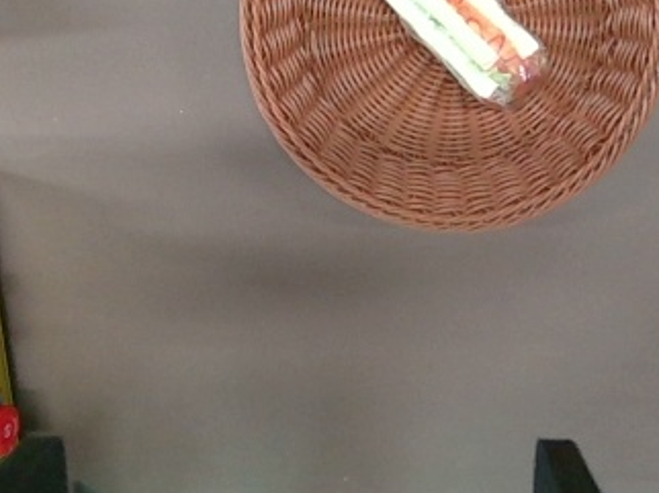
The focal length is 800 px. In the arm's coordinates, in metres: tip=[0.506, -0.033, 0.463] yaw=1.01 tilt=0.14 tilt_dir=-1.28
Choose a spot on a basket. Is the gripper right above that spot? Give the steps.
Basket: at (320, 103)
Spot straight below the gripper: (402, 103)
Error right in the image ≈ -0.060 m
Error up in the image ≈ 0.002 m
Image right, in the arm's axes = (cos(yaw), sin(yaw)) = (cos(1.01), sin(1.01)) = (0.532, 0.847)
Image up, in the arm's axes = (-sin(yaw), cos(yaw)) = (-0.847, 0.532)
Move = error right × image right + error up × image up = -0.060 × (0.532, 0.847) + 0.002 × (-0.847, 0.532) = (-0.034, -0.050) m
Goal = tip + move = (0.506, -0.033) + (-0.034, -0.050) = (0.472, -0.083) m
Length of the move = √((-0.034)² + (-0.050)²) = 0.060 m
Lined up (within 0.02 m)? 0.060 ≥ 0.02, so no
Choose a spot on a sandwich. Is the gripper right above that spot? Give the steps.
Sandwich: at (453, 9)
Spot straight below the gripper: (402, 103)
Error right in the image ≈ 0.036 m
Error up in the image ≈ 0.073 m
Image right, in the arm's axes = (cos(yaw), sin(yaw)) = (cos(1.01), sin(1.01)) = (0.532, 0.847)
Image up, in the arm's axes = (-sin(yaw), cos(yaw)) = (-0.847, 0.532)
Move = error right × image right + error up × image up = 0.036 × (0.532, 0.847) + 0.073 × (-0.847, 0.532) = (-0.043, 0.069) m
Goal = tip + move = (0.506, -0.033) + (-0.043, 0.069) = (0.463, 0.036) m
Length of the move = √((-0.043)² + 0.069²) = 0.081 m
Lined up (within 0.02 m)? 0.081 ≥ 0.02, so no
